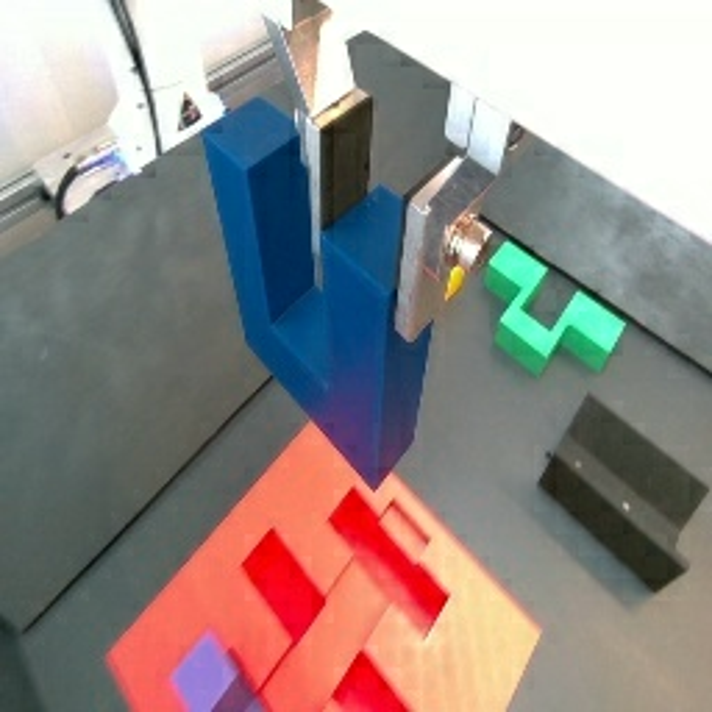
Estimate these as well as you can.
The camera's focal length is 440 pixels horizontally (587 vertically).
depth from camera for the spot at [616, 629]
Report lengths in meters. 0.376 meters
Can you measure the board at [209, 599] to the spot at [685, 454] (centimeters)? 48.5 centimeters
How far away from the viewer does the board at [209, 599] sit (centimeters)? 33.6 centimeters
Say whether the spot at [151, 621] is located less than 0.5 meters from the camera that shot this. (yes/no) yes
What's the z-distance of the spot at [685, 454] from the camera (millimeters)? 457 millimeters
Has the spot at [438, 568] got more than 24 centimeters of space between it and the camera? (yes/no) yes
